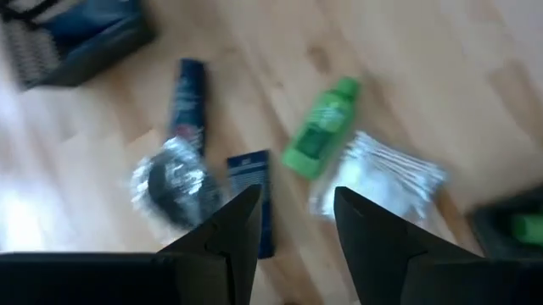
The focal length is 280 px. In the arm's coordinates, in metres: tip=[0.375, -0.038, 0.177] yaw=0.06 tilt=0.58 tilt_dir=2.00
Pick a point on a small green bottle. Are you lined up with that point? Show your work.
Small green bottle: pixel (308, 152)
Where the gripper would land: (322, 204)
Offset right in the picture ~ -0.010 m
Offset up in the picture ~ 0.047 m
Picture right, in the arm's axes = (cos(yaw), sin(yaw)) = (cos(0.06), sin(0.06)) = (0.998, 0.060)
Picture up, in the arm's axes = (-sin(yaw), cos(yaw)) = (-0.060, 0.998)
Move = offset right * picture right + offset up * picture up = -0.010 * (0.998, 0.060) + 0.047 * (-0.060, 0.998) = (-0.013, 0.046) m
Goal = tip + move = (0.375, -0.038) + (-0.013, 0.046) = (0.362, 0.008) m
Distance to move = sqrt((-0.013)**2 + 0.046**2) = 0.048 m
Lined up (within 0.02 m)? 0.048 >= 0.02, so no
